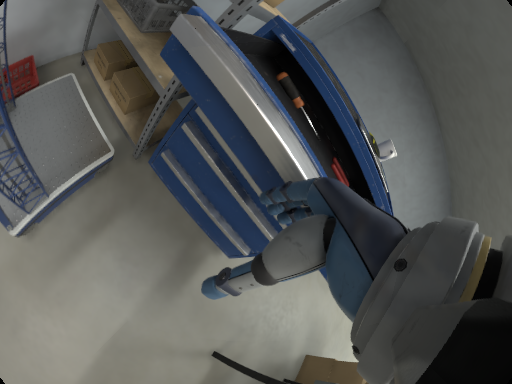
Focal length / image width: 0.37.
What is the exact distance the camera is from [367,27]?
10.557ft

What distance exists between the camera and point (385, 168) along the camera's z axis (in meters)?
5.411

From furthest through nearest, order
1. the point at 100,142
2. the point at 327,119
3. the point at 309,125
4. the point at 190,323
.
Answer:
the point at 190,323 > the point at 100,142 > the point at 327,119 > the point at 309,125

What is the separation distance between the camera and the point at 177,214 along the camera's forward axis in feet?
3.326

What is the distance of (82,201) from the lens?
2.101 ft

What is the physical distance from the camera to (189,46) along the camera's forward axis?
0.476 feet

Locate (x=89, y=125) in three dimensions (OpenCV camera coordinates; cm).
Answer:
(-75.9, -30.3, 59.5)

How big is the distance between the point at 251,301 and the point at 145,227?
84.9 cm

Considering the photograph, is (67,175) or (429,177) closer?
(67,175)

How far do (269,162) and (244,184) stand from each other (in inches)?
16.28

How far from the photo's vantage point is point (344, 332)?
1998mm

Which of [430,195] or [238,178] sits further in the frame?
[430,195]

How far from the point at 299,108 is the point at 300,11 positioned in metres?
3.210

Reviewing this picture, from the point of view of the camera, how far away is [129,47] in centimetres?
49.6

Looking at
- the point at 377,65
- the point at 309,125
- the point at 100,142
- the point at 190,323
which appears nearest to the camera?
the point at 309,125

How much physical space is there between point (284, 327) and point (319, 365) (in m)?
0.596

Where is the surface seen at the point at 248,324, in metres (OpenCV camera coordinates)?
(-0.051, 0.905, 1.083)

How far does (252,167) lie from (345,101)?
1.543 feet

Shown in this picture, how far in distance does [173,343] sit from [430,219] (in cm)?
880.5

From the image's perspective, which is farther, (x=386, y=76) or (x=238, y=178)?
(x=386, y=76)

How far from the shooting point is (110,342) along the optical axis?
19.61 inches

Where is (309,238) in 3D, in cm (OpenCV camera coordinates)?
(2.2, 1.9, 7.6)

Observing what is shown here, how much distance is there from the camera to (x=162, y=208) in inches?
37.70
